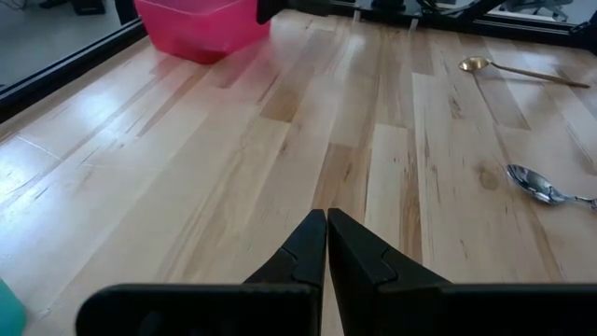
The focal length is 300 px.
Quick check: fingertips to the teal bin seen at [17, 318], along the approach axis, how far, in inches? Looks like 1.3 inches.
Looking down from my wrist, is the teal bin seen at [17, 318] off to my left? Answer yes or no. Yes
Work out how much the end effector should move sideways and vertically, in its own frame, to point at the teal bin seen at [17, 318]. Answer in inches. Go 6.7 inches left and 3.2 inches down.
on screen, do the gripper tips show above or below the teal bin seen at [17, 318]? The gripper tips appear above the teal bin seen at [17, 318] in the 2D image.
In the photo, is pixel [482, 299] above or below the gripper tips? In the photo, pixel [482, 299] is below the gripper tips.
